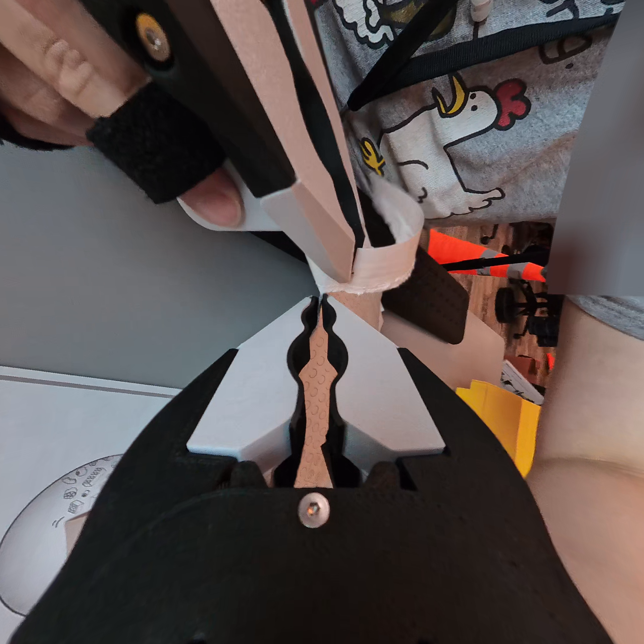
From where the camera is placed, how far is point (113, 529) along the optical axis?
0.051 meters

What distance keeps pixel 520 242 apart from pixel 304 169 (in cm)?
359.7

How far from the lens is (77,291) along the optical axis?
15.3 centimetres

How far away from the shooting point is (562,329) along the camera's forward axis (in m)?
0.244

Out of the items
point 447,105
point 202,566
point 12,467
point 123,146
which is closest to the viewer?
point 202,566

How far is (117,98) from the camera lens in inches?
2.61

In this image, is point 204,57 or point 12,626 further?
point 12,626

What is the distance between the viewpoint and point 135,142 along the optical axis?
0.220 ft

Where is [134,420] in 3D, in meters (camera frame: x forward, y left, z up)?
(0.173, 0.120, -0.063)

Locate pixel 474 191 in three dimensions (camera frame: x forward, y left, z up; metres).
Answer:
(0.251, -0.141, 0.121)

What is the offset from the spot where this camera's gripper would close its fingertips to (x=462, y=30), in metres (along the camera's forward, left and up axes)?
(0.025, -0.093, 0.177)

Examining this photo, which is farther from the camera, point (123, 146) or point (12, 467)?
point (12, 467)

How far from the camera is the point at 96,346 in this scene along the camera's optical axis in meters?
0.160

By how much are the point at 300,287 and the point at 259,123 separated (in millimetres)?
197

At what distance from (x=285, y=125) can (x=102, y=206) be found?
0.150 m

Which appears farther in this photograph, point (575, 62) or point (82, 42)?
point (575, 62)

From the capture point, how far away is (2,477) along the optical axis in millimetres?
137

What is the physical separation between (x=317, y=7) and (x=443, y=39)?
0.095 m

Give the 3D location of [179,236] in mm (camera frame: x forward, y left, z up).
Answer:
(187, 98, 59)

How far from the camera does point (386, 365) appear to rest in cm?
8.8

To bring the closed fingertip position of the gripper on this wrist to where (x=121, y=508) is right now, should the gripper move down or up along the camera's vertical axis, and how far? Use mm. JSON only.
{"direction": "down", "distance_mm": 52}

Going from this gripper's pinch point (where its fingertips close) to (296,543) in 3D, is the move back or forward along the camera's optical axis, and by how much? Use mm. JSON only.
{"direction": "back", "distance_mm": 107}

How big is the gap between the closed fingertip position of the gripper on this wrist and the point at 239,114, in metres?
0.102

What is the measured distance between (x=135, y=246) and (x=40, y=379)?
8.9cm

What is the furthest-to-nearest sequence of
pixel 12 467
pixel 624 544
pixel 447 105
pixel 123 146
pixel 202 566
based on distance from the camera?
pixel 447 105, pixel 624 544, pixel 12 467, pixel 123 146, pixel 202 566

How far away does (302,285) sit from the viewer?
0.843 ft

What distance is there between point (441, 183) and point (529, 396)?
1552 mm
